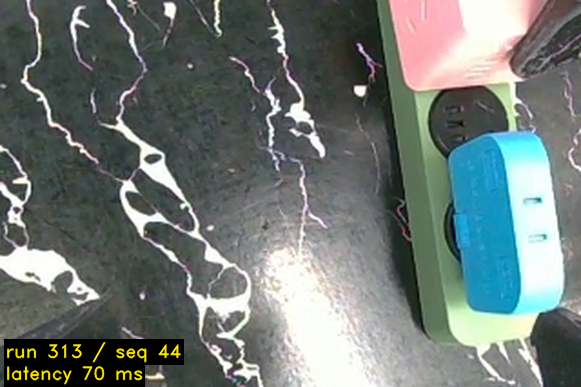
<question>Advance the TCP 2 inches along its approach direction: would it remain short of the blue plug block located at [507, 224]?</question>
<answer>Yep.</answer>
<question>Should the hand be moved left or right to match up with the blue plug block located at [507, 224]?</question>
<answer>Right.</answer>
